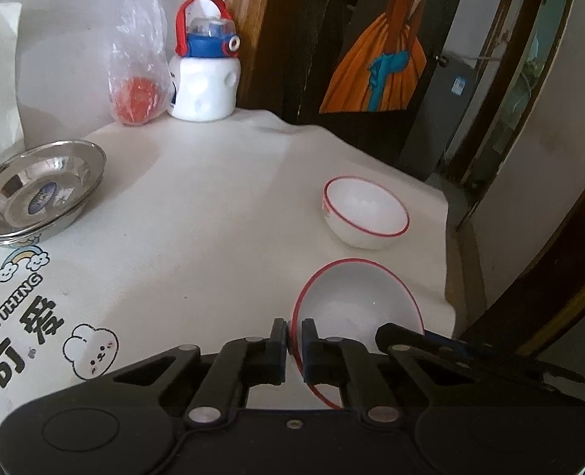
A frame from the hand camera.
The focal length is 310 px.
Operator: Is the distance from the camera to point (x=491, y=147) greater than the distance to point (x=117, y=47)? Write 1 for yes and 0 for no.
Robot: 1
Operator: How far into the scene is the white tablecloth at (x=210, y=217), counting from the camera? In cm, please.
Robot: 28.0
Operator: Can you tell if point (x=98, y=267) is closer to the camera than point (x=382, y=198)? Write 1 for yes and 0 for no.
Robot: 1
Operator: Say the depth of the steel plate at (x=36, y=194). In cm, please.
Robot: 23.5
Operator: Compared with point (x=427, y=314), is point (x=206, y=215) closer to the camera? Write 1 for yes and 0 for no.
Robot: 0
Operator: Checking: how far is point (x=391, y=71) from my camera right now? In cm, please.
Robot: 91.5
